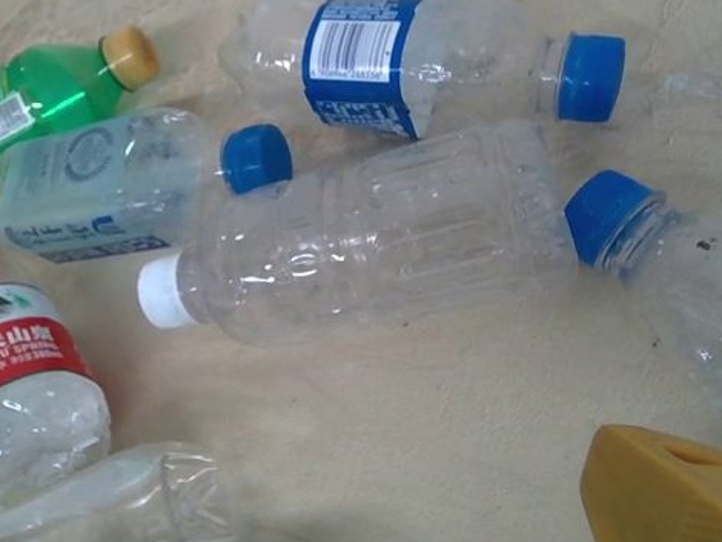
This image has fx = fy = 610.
Question: Say the depth of the blue-labelled bottle at [698, 269].
Answer: 15.9 cm

Question: How wide is the yellow cap at [126, 49], for grasping purposes?
Answer: 2.5 cm

Question: How far off is the green bottle at [52, 88] from whoever took this picture?
Answer: 31.7 cm

